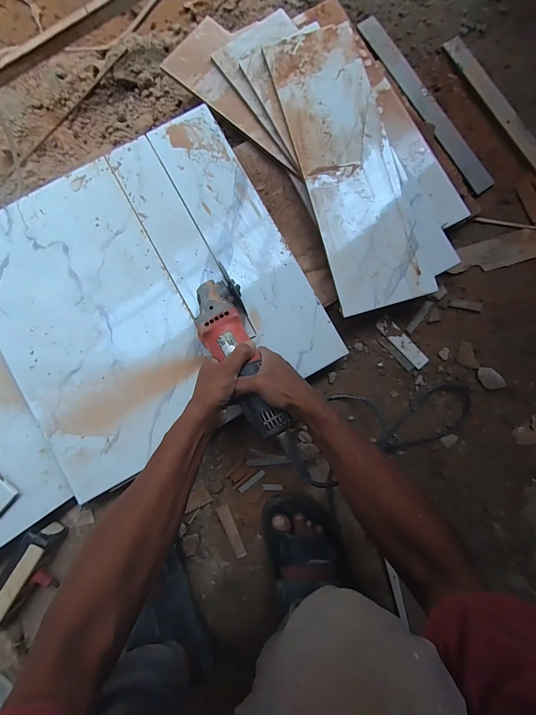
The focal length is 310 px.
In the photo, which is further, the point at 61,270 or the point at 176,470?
the point at 61,270

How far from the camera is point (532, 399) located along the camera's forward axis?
22.19 inches

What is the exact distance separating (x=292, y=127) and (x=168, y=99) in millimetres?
340

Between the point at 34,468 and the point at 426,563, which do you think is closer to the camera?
the point at 426,563

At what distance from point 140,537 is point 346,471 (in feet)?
0.74

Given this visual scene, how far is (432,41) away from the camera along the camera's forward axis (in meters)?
0.62

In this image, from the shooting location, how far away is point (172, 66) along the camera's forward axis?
0.59 m

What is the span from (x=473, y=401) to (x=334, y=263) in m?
0.34

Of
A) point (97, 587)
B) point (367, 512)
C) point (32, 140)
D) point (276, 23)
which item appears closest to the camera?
point (97, 587)

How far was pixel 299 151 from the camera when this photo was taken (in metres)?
0.53

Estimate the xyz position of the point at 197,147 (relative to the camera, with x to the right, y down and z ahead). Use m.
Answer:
(-0.121, -0.362, 0.542)

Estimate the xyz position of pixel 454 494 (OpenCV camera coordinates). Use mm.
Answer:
(310, 228, 520)

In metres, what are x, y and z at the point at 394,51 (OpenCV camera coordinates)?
(0.244, -0.591, 0.605)

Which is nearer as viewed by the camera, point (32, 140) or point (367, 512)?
point (367, 512)

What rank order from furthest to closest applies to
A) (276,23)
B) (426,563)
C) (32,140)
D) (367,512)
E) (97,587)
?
1. (32,140)
2. (276,23)
3. (367,512)
4. (426,563)
5. (97,587)

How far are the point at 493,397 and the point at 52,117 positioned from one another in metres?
1.11

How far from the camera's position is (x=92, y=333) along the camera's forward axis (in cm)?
51.6

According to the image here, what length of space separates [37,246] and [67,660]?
1.833ft

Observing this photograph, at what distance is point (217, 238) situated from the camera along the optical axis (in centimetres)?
53.0

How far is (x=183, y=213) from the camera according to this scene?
0.53 meters

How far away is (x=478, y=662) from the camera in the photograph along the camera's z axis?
0.20 m

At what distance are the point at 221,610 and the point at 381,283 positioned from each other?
0.60 meters

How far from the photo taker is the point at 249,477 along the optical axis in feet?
1.76
